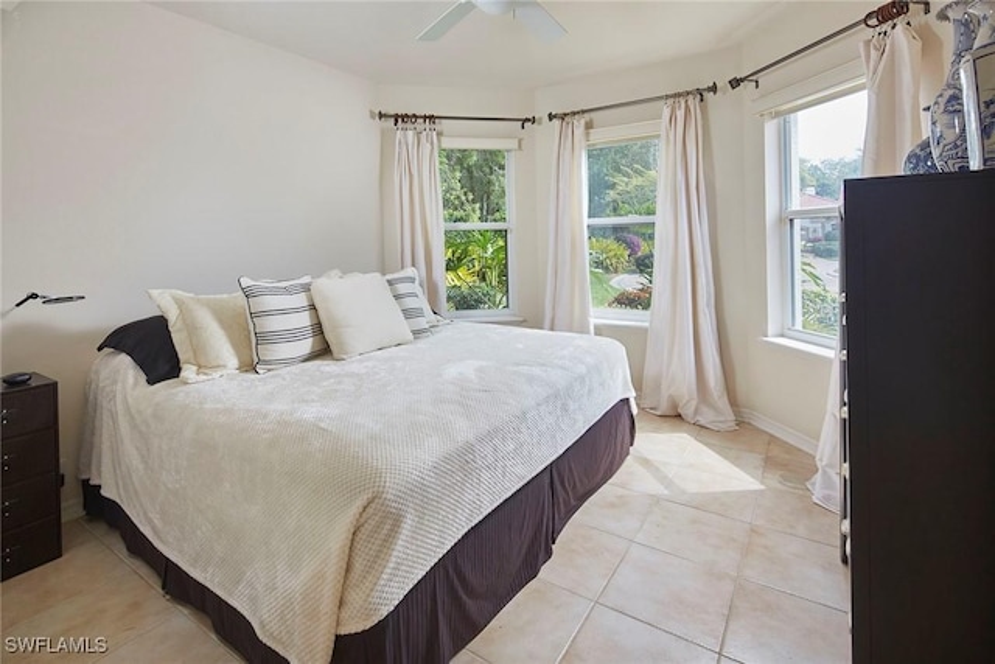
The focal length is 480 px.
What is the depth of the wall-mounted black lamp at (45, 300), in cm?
208.5
